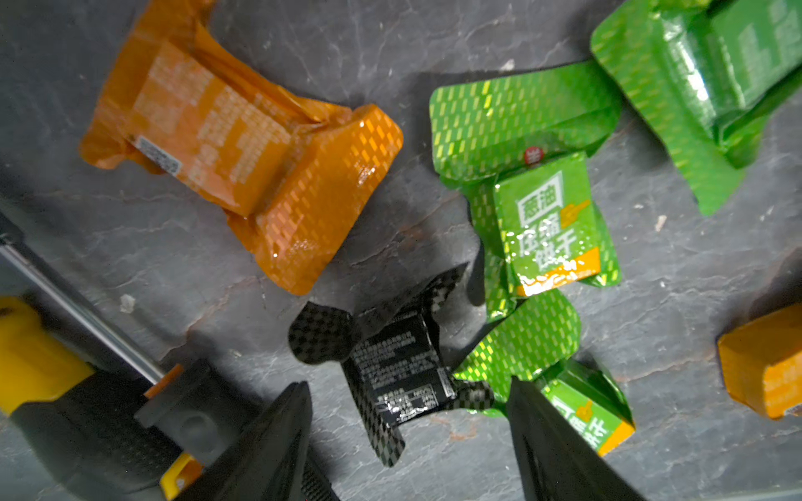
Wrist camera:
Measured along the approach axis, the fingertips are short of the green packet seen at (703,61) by forty-six millimetres.
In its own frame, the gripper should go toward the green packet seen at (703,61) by ninety-nine millimetres to the right and ninety-six millimetres up.
